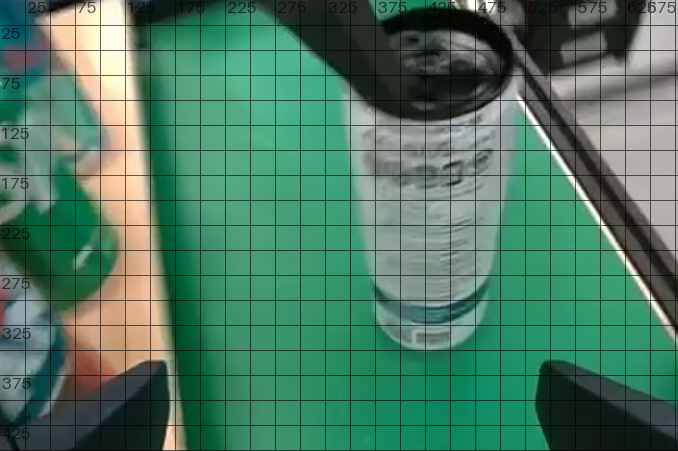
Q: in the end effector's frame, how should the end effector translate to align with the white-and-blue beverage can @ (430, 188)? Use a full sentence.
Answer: Before approaching the white-and-blue beverage can @ (430, 188), the arm must first move 34 millimetres right and 17 millimetres up.
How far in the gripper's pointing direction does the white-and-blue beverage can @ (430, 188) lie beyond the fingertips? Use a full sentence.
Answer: Measured along the approach axis, the fingertips are short of the white-and-blue beverage can @ (430, 188) by 105 millimetres.
